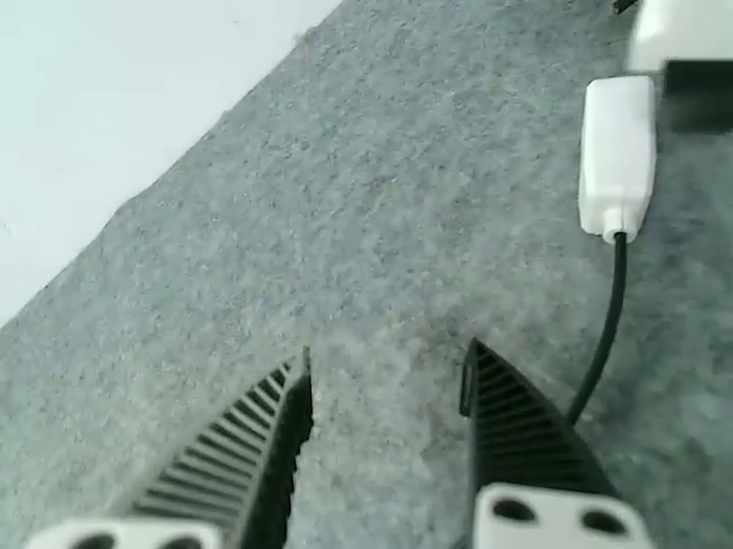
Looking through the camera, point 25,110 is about 33.2 cm away.
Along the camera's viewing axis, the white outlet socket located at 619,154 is 17.0 cm out.
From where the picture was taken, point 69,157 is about 35.8 cm away.
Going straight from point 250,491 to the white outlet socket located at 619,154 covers 15.3 cm.
